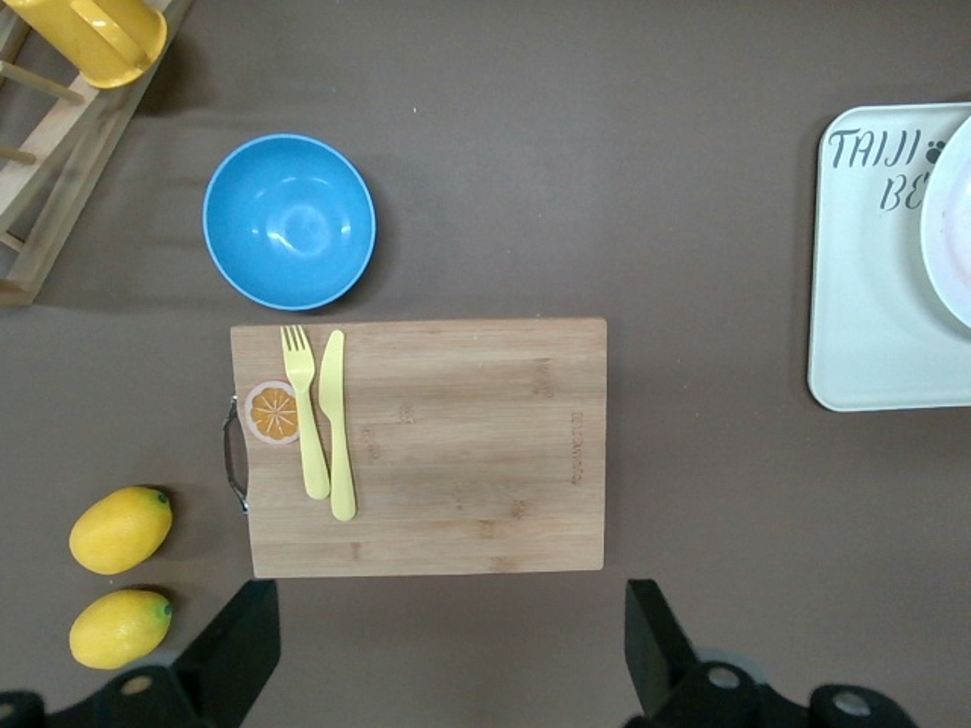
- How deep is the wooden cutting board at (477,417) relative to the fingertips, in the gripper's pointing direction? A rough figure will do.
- 37cm.
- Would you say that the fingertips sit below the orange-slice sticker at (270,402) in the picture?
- Yes.
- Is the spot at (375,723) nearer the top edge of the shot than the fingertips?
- No.
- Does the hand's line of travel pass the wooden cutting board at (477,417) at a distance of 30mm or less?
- Yes.
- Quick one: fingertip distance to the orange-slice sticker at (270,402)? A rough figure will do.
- 41cm.
